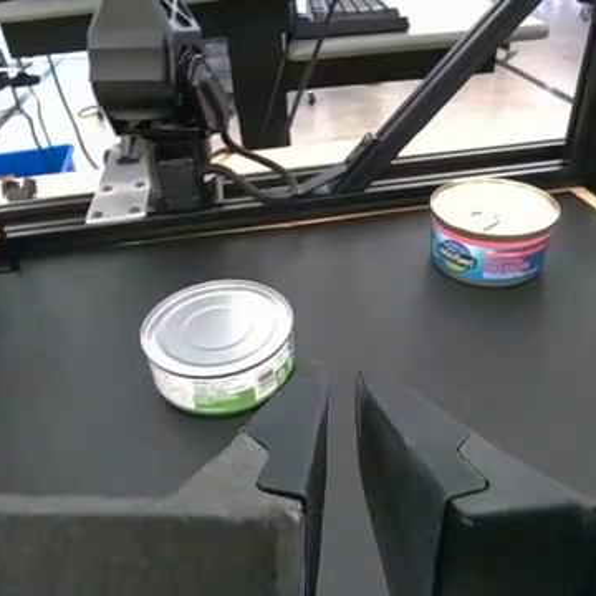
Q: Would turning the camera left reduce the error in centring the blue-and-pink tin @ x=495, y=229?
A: no
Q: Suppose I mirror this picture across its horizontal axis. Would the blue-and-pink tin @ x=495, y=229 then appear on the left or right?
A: right
